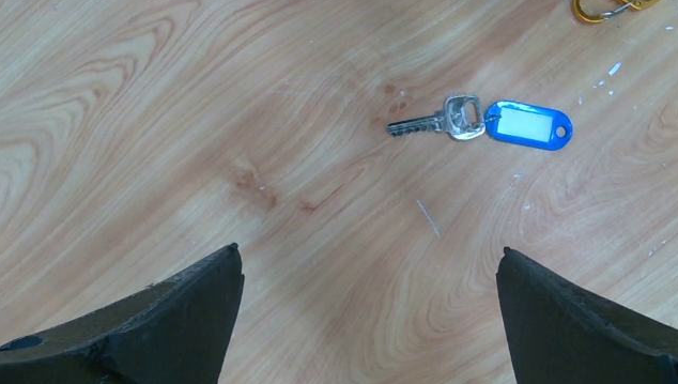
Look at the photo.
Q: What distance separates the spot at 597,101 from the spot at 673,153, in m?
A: 0.052 m.
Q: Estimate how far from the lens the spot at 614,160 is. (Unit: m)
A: 0.245 m.
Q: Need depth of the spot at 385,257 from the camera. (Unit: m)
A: 0.252 m.
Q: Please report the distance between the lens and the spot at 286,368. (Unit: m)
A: 0.255 m.
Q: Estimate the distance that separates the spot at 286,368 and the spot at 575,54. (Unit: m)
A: 0.236 m.
